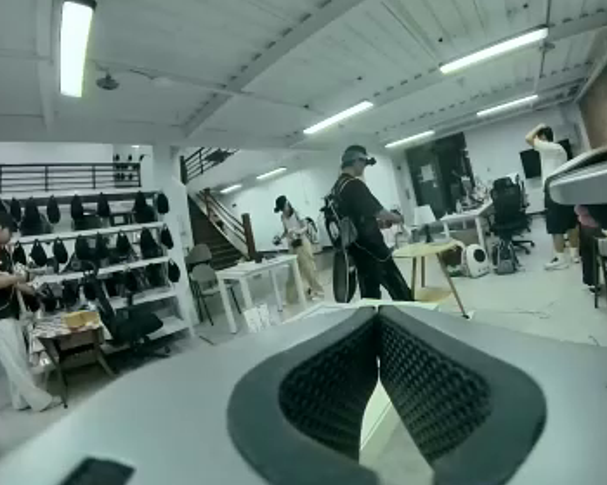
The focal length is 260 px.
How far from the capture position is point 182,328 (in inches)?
132.61

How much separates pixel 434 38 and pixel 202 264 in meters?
4.505

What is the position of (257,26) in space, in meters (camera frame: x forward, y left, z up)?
(1.866, 0.515, 1.852)

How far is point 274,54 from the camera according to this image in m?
2.150

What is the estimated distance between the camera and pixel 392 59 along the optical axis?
2533mm

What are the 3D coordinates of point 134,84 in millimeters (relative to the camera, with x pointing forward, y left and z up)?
(2460, 1986, 1611)

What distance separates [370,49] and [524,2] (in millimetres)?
1786

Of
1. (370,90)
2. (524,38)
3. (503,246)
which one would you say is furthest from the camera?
(370,90)

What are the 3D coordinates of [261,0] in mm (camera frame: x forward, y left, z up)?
(1542, 450, 1829)

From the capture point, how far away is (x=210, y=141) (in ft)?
13.956

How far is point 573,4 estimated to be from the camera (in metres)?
1.058

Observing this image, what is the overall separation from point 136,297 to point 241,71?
9.225ft

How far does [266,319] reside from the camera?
1009 mm

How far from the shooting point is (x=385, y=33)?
2.031 meters

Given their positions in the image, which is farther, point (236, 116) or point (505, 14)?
point (236, 116)

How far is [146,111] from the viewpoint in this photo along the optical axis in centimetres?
316.2

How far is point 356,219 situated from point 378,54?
6.890 feet

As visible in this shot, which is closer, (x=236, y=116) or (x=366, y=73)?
(x=366, y=73)

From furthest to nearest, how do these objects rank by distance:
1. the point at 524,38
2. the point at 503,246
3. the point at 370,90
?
1. the point at 370,90
2. the point at 503,246
3. the point at 524,38

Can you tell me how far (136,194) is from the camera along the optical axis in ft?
9.866

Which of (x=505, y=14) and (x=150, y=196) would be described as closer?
(x=505, y=14)

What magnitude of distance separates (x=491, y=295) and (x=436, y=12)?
2998 millimetres

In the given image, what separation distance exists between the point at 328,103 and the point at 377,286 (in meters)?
3.020
